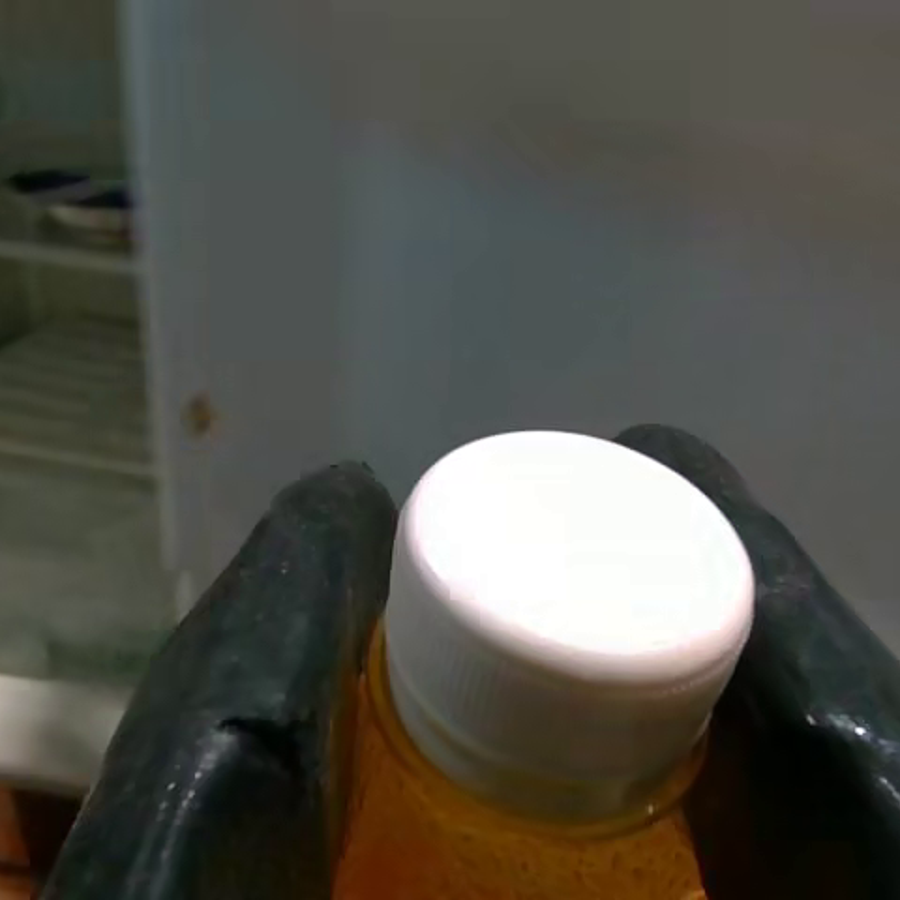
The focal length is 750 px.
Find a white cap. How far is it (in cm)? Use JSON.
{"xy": [572, 600], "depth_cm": 5.7}
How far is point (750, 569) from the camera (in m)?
0.062
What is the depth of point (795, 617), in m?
0.061
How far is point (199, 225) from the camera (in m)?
0.230
